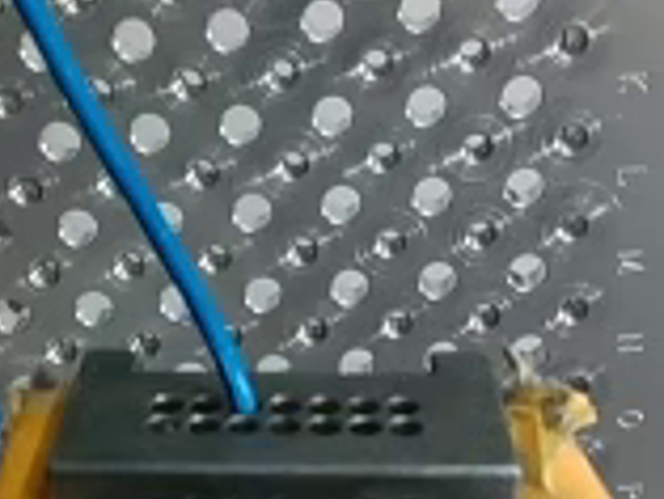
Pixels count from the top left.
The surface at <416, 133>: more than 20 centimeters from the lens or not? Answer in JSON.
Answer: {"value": true}
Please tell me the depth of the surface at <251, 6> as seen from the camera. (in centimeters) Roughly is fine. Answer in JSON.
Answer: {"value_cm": 30}
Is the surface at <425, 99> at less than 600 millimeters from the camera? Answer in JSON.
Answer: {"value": true}
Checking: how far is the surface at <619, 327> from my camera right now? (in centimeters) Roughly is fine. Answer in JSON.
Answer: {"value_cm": 32}
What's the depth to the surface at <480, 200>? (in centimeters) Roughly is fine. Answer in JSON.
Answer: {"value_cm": 31}
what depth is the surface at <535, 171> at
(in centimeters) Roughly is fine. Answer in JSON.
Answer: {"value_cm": 31}
